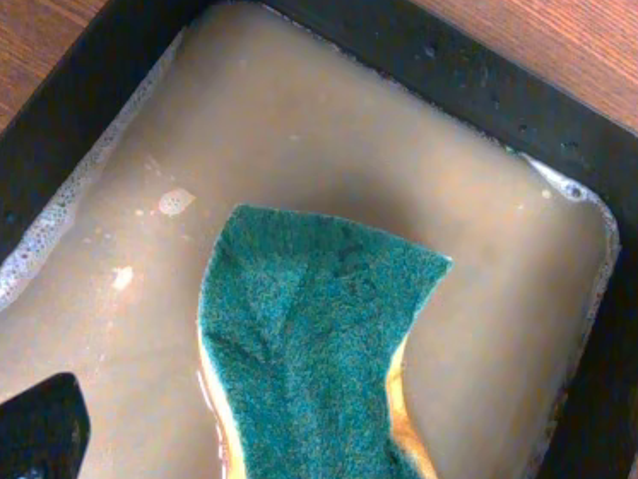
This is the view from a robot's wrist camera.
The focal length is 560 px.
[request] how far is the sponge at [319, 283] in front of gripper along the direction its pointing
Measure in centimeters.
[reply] 5.9 centimeters.
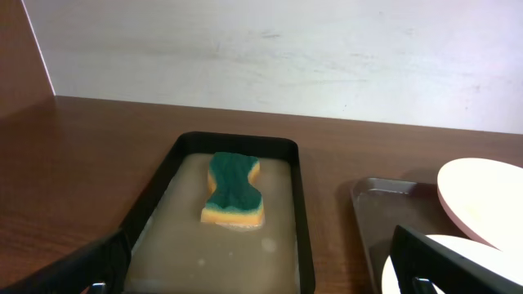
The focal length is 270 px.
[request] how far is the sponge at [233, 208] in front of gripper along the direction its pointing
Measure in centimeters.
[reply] 17.5 centimeters.
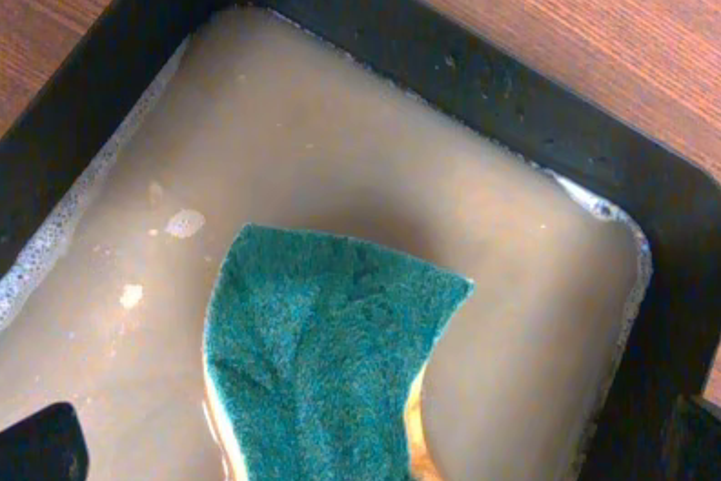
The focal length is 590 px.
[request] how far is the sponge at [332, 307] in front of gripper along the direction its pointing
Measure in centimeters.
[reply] 5.9 centimeters.
